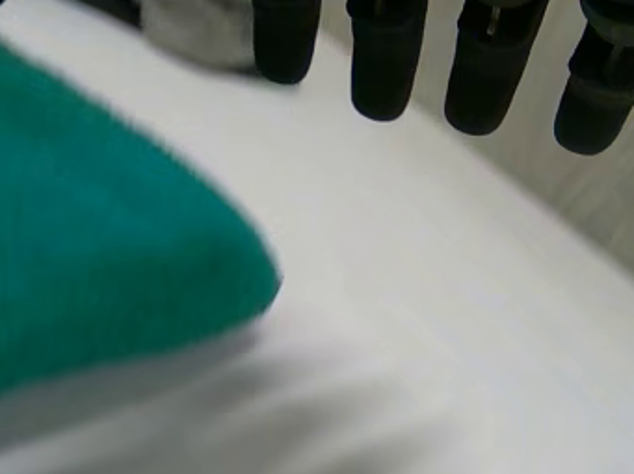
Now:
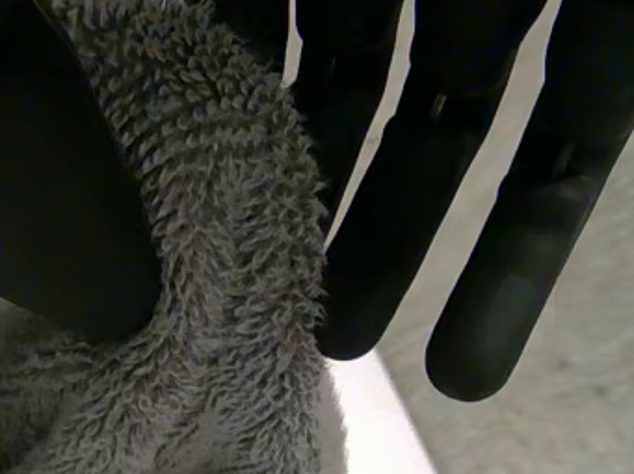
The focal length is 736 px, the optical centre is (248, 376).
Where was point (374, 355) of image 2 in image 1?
[549, 215]
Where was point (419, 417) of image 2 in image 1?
[628, 260]
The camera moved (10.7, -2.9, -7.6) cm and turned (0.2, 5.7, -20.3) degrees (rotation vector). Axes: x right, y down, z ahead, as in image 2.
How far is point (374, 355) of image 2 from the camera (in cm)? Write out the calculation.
In image 1: (549, 215)
Lens distortion: small
Without the rotation = (549, 215) rotated by (-0.2, -5.7, 20.3) degrees = (503, 321)
Parallax in x = 503 − 374 = 129 px
Pixels from centre = 503 − 248 = 255 px
Depth = (focal length × move right − pixels from centre × move ahead) ÷ parallax = (736 × 10.7 − 255 × (-7.6)) ÷ 129 = (7875.2 − (-1938)) ÷ 129 = 9813.2 ÷ 129 = 76.1 cm
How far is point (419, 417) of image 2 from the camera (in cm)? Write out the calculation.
In image 1: (628, 260)
Lens distortion: small
Without the rotation = (628, 260) rotated by (-0.2, -5.7, 20.3) degrees = (556, 388)
Parallax in x = 556 − 419 = 137 px
Pixels from centre = 556 − 248 = 308 px
Depth = (focal length × move right − pixels from centre × move ahead) ÷ parallax = (736 × 10.7 − 308 × (-7.6)) ÷ 137 = (7875.2 − (-2340.8)) ÷ 137 = 10216 ÷ 137 = 74.6 cm
